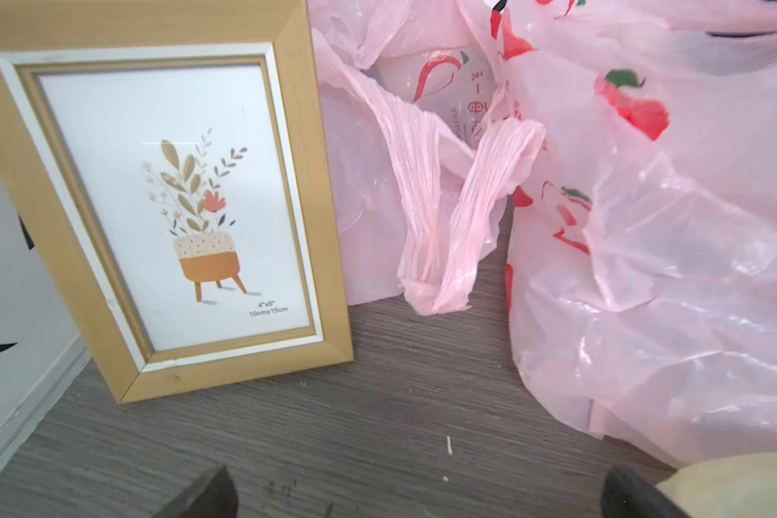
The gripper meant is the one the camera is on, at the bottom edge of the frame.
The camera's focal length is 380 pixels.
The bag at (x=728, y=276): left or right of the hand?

That's right.

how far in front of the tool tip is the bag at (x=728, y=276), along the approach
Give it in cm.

Approximately 10.0 centimeters.

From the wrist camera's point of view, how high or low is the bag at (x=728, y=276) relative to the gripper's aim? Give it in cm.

Move 0.6 centimeters up.

